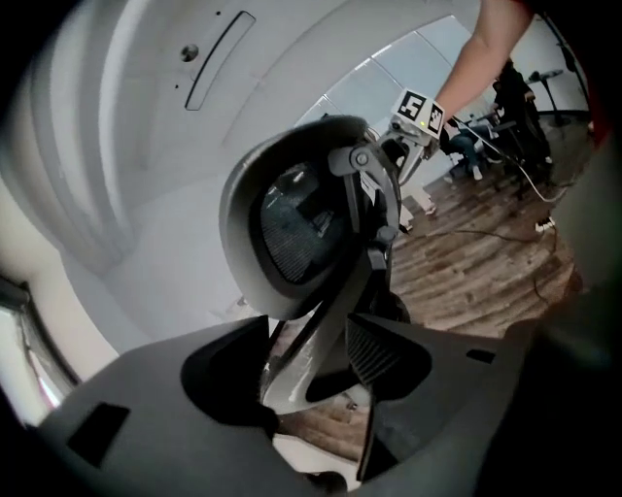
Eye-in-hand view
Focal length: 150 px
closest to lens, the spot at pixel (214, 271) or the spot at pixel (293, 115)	The spot at pixel (214, 271)
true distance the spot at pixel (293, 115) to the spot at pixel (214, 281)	3.03m
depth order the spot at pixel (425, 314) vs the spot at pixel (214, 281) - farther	The spot at pixel (214, 281)
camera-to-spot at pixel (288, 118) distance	2.18m
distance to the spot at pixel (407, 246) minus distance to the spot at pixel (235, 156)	-1.22m
